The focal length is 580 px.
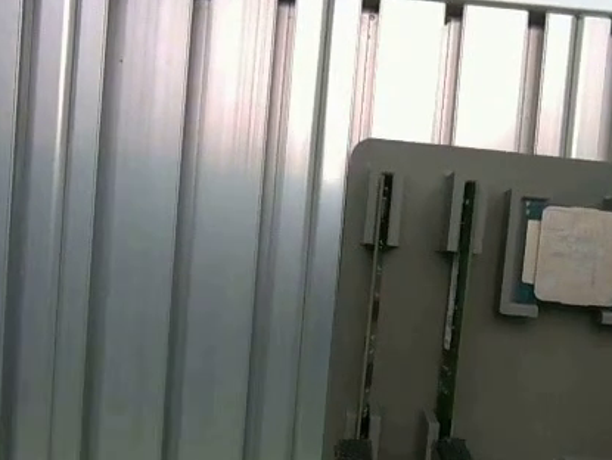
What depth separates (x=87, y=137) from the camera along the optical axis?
29.0 centimetres

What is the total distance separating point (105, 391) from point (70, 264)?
0.206 ft

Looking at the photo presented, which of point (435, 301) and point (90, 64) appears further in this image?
point (90, 64)

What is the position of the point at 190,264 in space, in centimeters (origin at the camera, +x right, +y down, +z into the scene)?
(-5.4, 1.7, 28.3)

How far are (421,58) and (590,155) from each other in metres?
0.093

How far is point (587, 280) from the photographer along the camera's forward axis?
0.246 m

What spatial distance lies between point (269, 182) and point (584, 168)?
0.149 meters

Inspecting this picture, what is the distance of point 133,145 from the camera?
0.288 metres

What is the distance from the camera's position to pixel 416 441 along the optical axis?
26.0cm

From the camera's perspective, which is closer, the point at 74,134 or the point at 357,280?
the point at 357,280

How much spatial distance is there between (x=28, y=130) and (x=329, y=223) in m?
0.151

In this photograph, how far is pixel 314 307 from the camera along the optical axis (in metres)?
0.277

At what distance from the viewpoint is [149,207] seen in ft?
0.937

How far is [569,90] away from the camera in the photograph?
0.273 meters

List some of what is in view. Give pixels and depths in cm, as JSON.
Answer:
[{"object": "matte grey holder", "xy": [540, 407], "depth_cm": 25.7}, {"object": "square silver CPU", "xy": [583, 258], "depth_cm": 24.6}, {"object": "outer ram", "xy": [376, 320], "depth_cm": 26.6}, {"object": "inner ram", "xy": [450, 311], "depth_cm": 25.4}, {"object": "ribbed aluminium table", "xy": [114, 289], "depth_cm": 28.5}]

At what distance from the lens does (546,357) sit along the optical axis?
257 millimetres

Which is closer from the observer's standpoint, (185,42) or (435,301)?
(435,301)

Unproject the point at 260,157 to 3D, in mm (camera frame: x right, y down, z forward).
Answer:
(-21, -34, 283)
